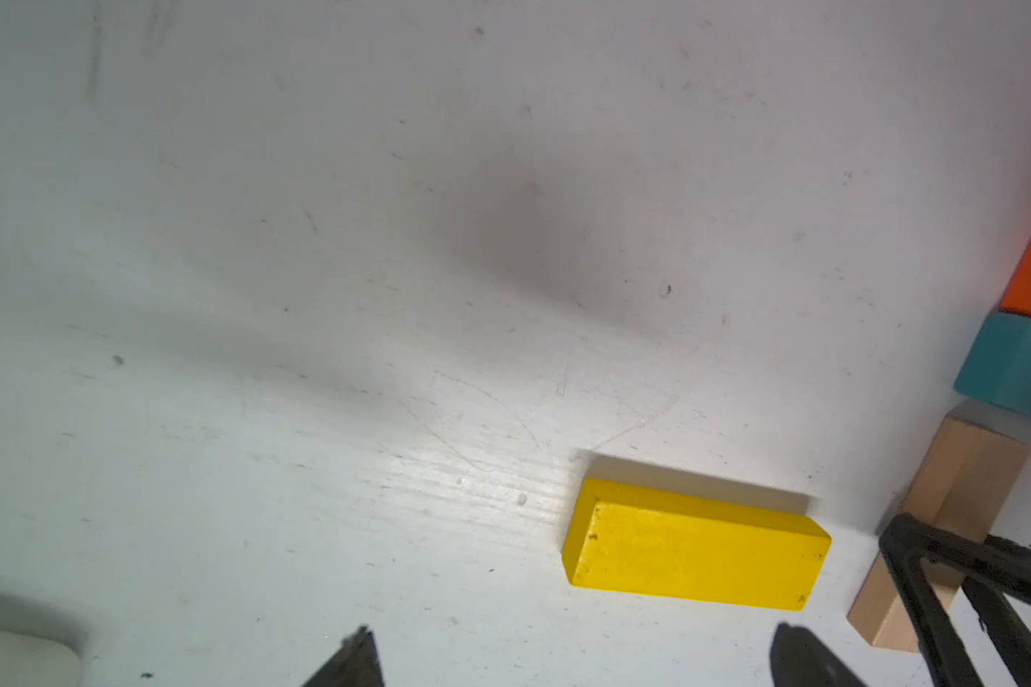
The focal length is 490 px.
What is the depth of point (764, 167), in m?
0.143
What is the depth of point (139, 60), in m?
0.107
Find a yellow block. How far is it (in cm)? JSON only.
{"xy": [648, 541], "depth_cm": 15.8}
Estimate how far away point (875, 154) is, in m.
0.149
